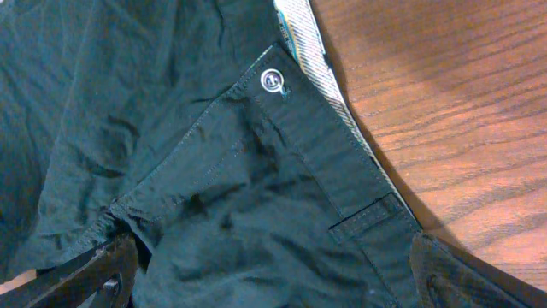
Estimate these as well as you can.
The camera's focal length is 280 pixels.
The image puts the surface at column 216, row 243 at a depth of 9.3 in.
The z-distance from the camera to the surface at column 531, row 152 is 6.3 in.
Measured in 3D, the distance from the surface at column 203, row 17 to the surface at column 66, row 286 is 8.2 in.
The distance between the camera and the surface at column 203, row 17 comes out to 8.7 in.
